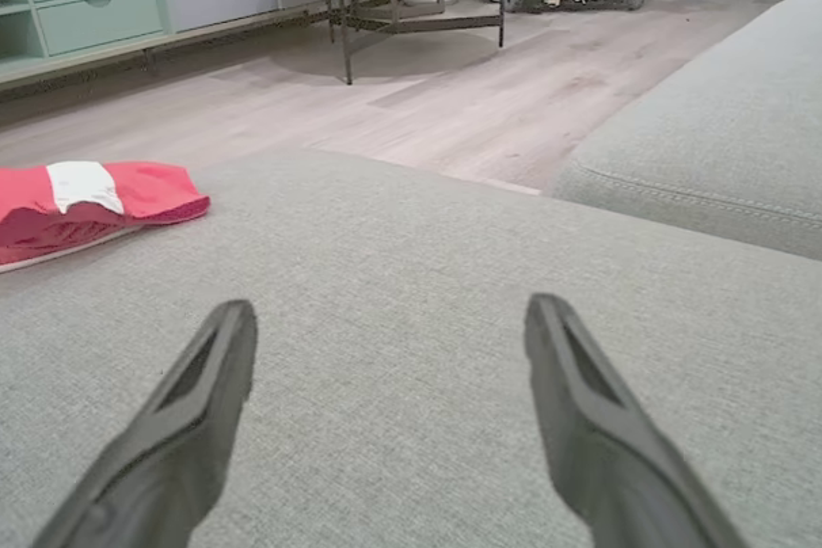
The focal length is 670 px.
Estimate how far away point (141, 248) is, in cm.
41.1
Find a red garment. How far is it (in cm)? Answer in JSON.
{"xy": [33, 213], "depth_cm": 38.5}
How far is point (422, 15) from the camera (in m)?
3.101
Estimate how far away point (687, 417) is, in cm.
24.2
